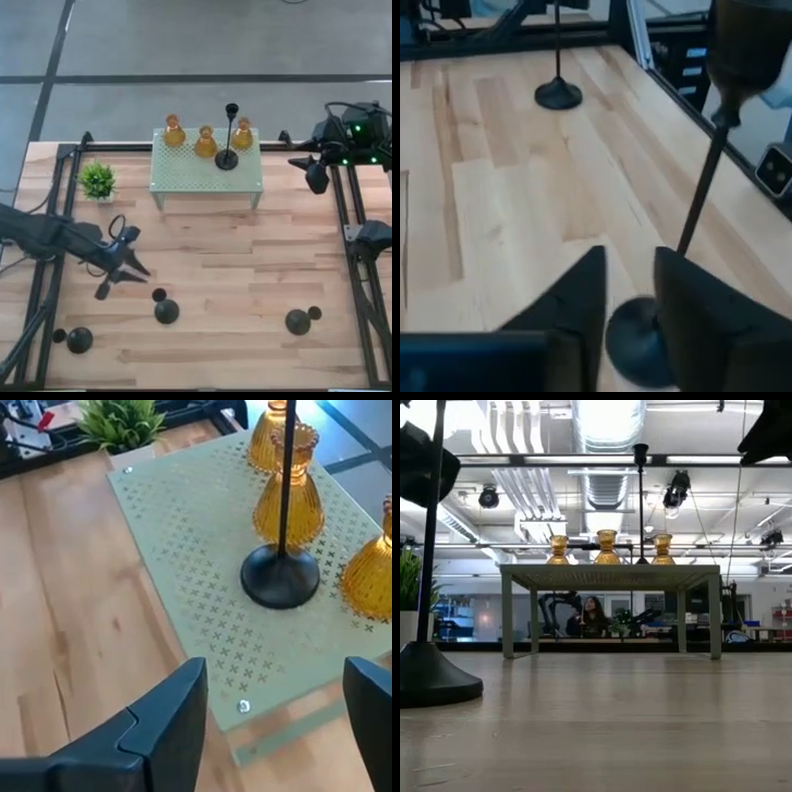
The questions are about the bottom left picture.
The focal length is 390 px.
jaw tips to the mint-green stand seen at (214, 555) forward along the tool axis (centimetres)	26
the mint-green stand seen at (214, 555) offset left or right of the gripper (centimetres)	4 left
